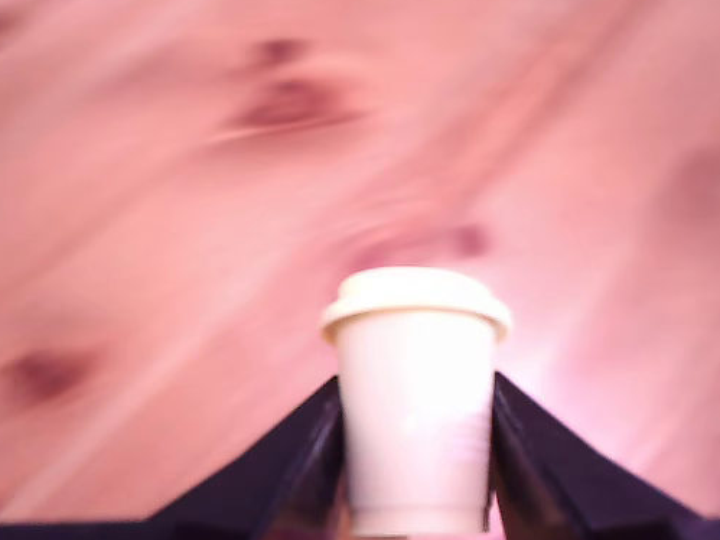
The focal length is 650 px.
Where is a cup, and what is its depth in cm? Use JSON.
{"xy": [414, 334], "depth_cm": 10.5}
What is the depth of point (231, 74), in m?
0.256
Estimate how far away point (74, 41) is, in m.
0.258
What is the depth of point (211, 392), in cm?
20.7
